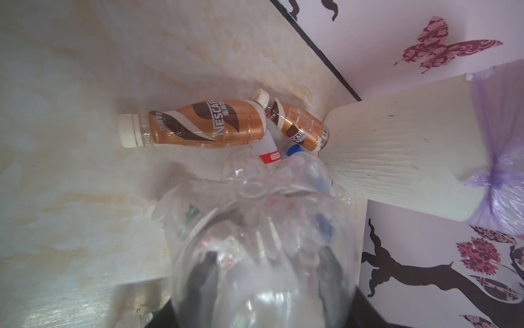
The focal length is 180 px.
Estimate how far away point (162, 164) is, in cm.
22.6
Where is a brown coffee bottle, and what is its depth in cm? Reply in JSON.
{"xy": [210, 123], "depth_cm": 20.9}
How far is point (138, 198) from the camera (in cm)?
21.0
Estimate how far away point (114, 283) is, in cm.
19.7
